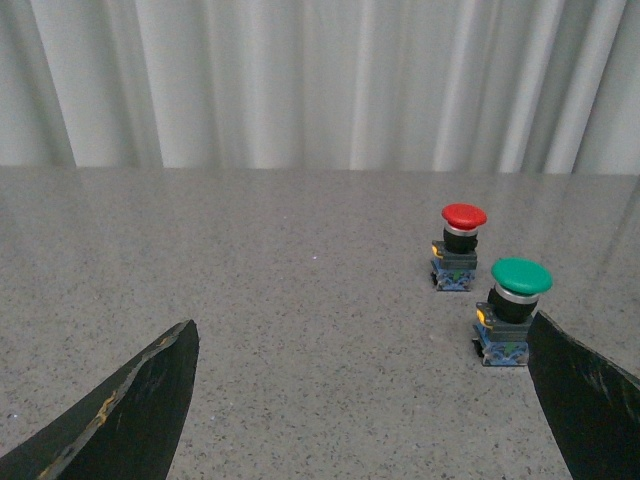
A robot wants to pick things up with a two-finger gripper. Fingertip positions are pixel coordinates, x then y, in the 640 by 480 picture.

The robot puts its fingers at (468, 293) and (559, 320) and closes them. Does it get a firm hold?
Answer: Yes

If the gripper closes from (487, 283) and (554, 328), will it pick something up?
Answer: Yes

